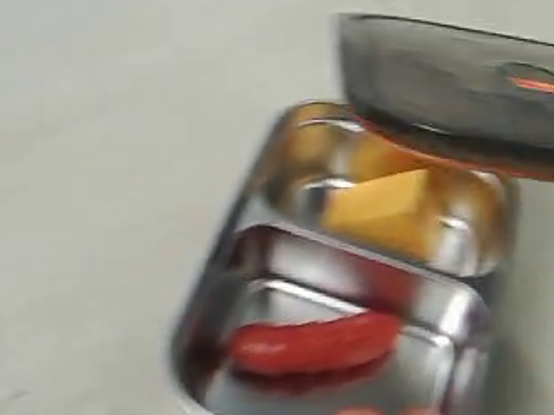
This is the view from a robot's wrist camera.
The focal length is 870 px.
Does the yellow cheese appear deeper in the image than the spot at pixel column 226, row 98?

no

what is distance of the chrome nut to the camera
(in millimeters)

can't see any chrome nut

From the camera, how far is the box at pixel column 216, row 394 in millimeters?

around 469 millimetres

